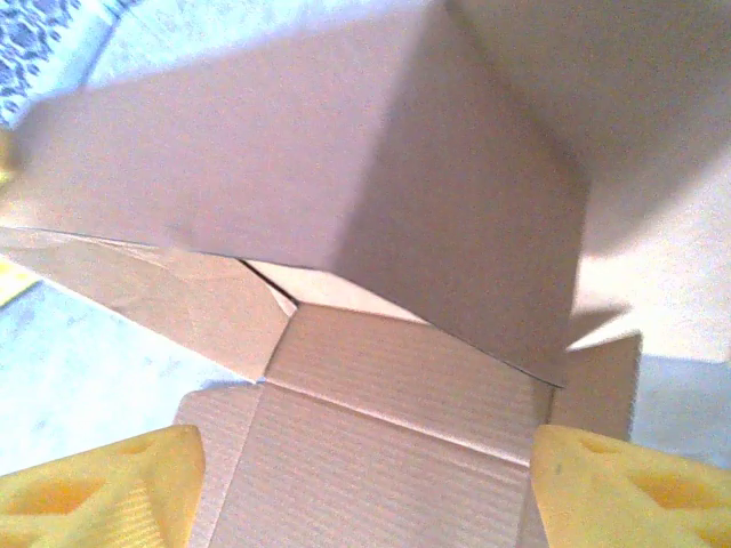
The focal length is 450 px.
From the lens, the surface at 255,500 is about 22.3 centimetres away.
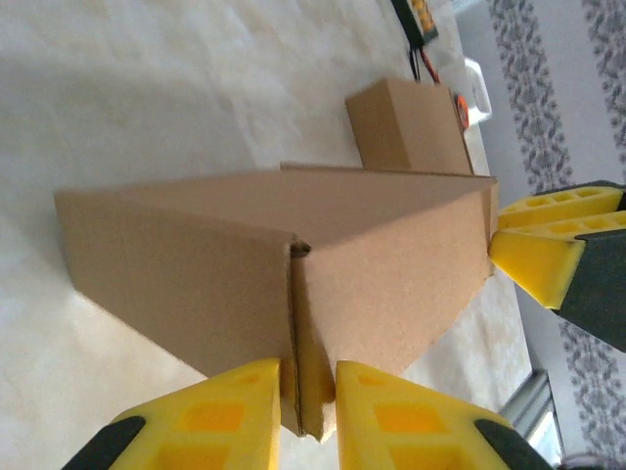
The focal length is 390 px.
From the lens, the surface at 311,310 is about 8.9 centimetres away.
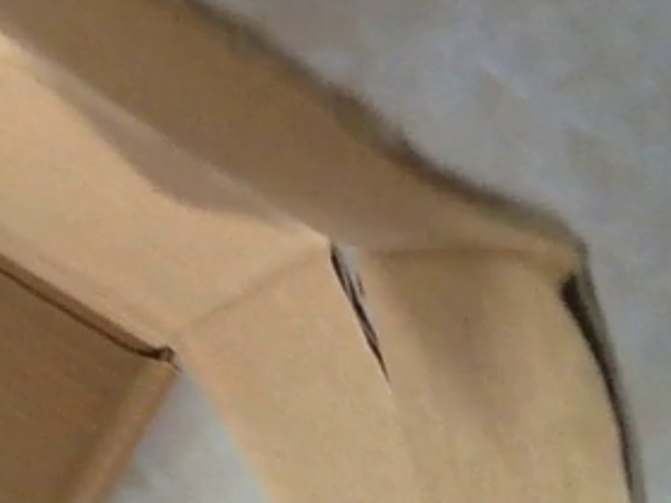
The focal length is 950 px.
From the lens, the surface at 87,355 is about 27.8 centimetres away.
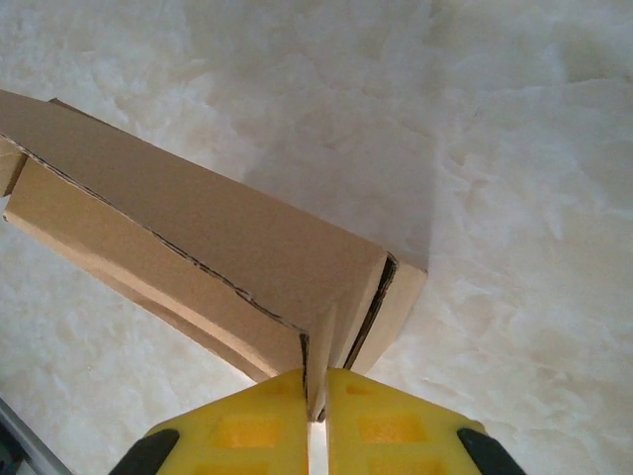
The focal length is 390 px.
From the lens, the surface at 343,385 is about 8.0 centimetres away.
